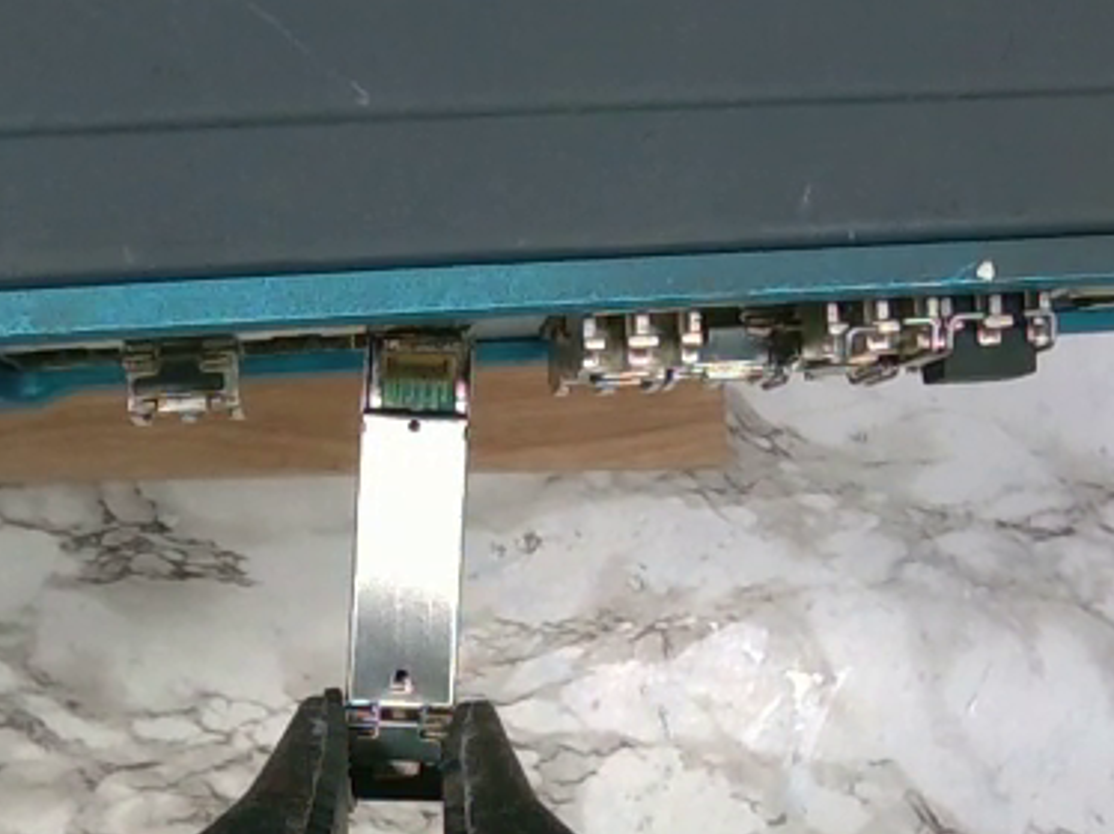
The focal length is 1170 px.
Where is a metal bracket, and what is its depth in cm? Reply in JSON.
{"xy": [409, 531], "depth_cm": 15.1}
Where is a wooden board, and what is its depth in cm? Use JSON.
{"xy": [305, 421], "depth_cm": 41.8}
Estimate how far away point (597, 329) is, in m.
0.134
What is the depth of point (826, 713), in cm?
43.5
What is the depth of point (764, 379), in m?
0.152
